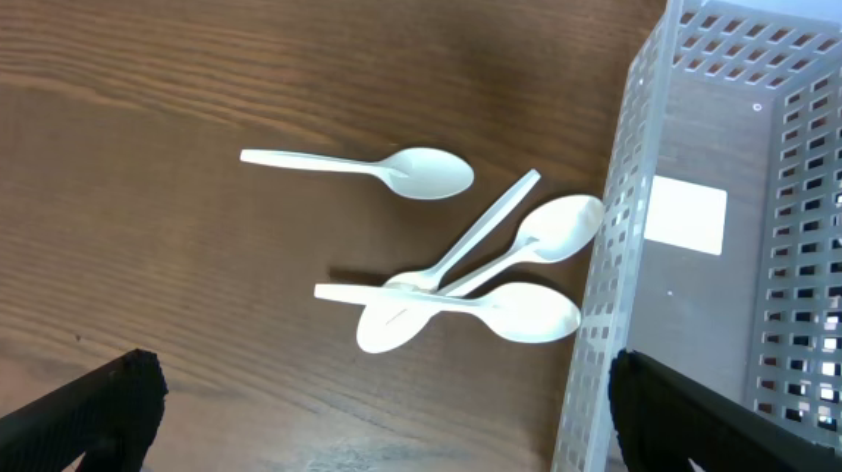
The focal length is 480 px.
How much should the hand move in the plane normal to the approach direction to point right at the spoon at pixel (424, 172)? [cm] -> The gripper should go 3 cm to the right and 5 cm down.
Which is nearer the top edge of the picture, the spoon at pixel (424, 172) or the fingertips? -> The spoon at pixel (424, 172) is closer to the top edge than the fingertips.
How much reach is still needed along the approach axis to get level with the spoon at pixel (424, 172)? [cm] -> 24 cm or so.
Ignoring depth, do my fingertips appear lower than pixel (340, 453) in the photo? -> No.
